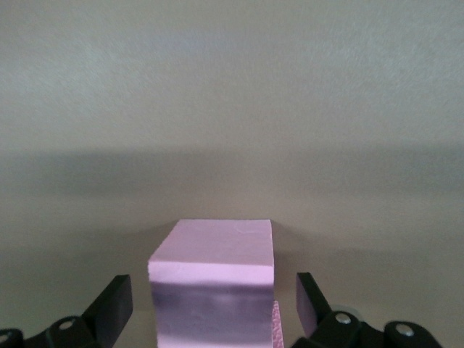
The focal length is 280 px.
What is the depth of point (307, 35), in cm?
16.3
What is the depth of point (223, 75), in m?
0.171
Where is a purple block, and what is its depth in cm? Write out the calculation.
Location: (212, 268)
Edges: (151, 283), (272, 283)
Size in the image = 272 − 151 = 121 px
Actual size ≈ 5.8 cm
Distance from the camera = focal length × actual size ÷ size in the image = 280 × 5.8 ÷ 121 = 13.4 cm
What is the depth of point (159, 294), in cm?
13.5
